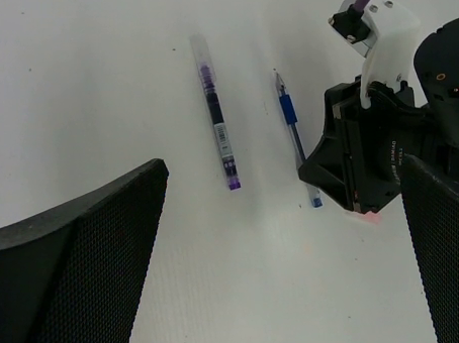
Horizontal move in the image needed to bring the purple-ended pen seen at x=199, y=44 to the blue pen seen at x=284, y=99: right.
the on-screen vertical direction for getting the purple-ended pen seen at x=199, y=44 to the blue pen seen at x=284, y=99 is down
